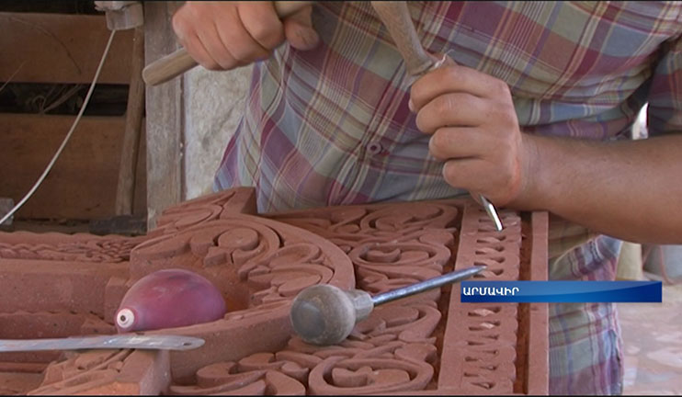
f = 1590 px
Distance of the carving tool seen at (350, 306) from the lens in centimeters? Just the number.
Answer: 105.7
